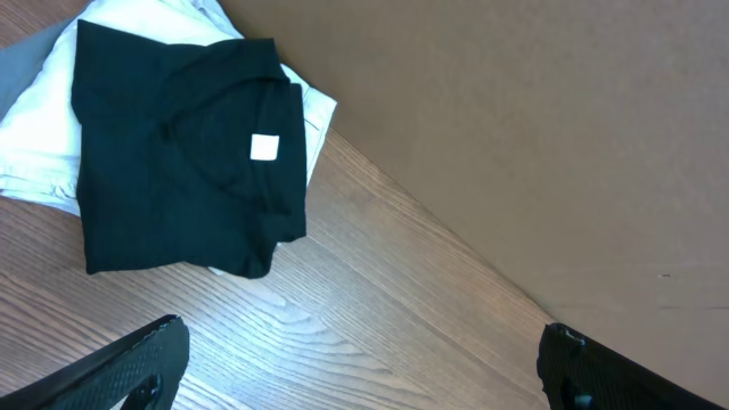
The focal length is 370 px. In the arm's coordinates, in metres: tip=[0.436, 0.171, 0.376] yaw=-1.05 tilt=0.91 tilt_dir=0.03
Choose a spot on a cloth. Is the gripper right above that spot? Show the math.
Cloth: pixel (39, 125)
Going straight down, the gripper lands at: (182, 325)
Error right in the image: about -0.151 m
Error up in the image: about 0.169 m
Image right, in the arm's axes = (cos(yaw), sin(yaw)) = (cos(-1.05), sin(-1.05)) = (0.498, -0.867)
Image up, in the arm's axes = (-sin(yaw), cos(yaw)) = (0.867, 0.498)
Move = error right * image right + error up * image up = -0.151 * (0.498, -0.867) + 0.169 * (0.867, 0.498) = (0.071, 0.215) m
Goal = tip + move = (0.436, 0.171) + (0.071, 0.215) = (0.507, 0.386) m
Length of the move = sqrt(0.071^2 + 0.215^2) = 0.226 m
Lined up (within 0.02 m)? 0.226 >= 0.02, so no
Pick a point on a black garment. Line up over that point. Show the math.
Black garment: pixel (198, 205)
Going straight down, the gripper lands at: (182, 325)
Error right in the image: about -0.012 m (measured parallel to the ground, though from here the point appears right of the landing spot)
Error up in the image: about 0.112 m
Image right, in the arm's axes = (cos(yaw), sin(yaw)) = (cos(-1.05), sin(-1.05)) = (0.498, -0.867)
Image up, in the arm's axes = (-sin(yaw), cos(yaw)) = (0.867, 0.498)
Move = error right * image right + error up * image up = -0.012 * (0.498, -0.867) + 0.112 * (0.867, 0.498) = (0.091, 0.066) m
Goal = tip + move = (0.436, 0.171) + (0.091, 0.066) = (0.527, 0.237) m
Length of the move = sqrt(0.091^2 + 0.066^2) = 0.112 m
Lined up before moving (within 0.02 m)? 0.112 >= 0.02, so no
